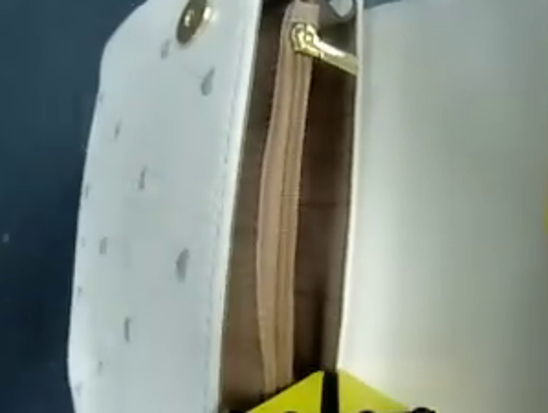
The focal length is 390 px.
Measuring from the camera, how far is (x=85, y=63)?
0.200m

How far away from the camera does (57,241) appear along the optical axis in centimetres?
18.5

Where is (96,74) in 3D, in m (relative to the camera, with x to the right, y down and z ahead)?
(-0.106, -0.077, 0.203)

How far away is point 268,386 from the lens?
10.4 cm

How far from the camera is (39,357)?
171 mm

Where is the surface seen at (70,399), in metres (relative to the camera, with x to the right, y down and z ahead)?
(-0.116, 0.102, 0.174)

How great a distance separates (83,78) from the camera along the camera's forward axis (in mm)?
199

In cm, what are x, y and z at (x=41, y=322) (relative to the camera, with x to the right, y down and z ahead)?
(-12.7, 5.8, 17.5)

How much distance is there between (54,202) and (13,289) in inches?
2.02

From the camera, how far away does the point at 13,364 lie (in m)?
0.163

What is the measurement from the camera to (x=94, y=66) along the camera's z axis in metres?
0.202

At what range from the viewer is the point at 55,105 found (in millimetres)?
190

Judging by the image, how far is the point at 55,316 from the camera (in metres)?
0.179

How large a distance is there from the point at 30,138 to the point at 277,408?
0.187 m
